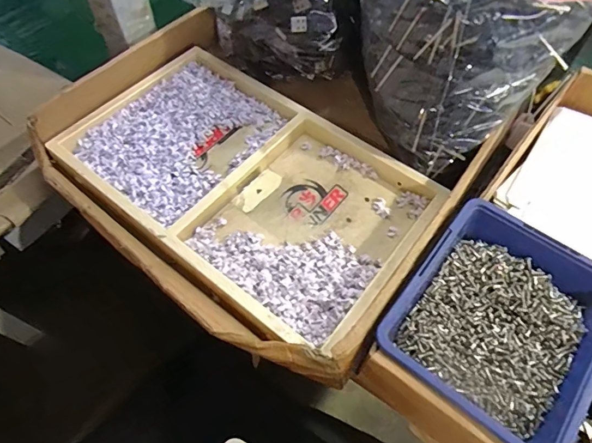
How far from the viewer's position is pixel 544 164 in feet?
1.255

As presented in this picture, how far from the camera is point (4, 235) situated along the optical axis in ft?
1.280

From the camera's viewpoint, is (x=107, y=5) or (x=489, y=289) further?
(x=107, y=5)

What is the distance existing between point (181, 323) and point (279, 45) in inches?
16.33

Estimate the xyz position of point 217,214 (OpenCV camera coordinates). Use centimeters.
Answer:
(-7.1, -0.6, 36.7)

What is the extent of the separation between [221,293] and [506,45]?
0.280 metres

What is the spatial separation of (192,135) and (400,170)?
0.684ft

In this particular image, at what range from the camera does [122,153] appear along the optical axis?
15.33 inches

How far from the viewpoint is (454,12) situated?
28.4cm

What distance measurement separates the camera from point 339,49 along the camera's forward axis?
1.326 feet

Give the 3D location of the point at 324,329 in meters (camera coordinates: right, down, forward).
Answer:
(0.022, 0.083, 0.310)

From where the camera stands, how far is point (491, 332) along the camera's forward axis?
289 millimetres

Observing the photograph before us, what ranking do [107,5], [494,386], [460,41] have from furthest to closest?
[107,5] → [460,41] → [494,386]

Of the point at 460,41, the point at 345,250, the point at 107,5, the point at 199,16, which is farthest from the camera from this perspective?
the point at 199,16

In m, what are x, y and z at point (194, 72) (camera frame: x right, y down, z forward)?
(-0.112, -0.165, 0.449)

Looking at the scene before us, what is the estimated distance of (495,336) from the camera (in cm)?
28.7

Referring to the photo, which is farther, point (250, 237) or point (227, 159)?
point (227, 159)

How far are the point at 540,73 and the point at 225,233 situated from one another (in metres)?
0.289

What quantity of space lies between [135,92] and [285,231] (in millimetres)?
224

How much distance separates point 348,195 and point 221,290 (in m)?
0.148

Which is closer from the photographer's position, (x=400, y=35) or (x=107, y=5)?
(x=400, y=35)

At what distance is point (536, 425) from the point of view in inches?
9.79

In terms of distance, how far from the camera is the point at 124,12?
41.6 cm
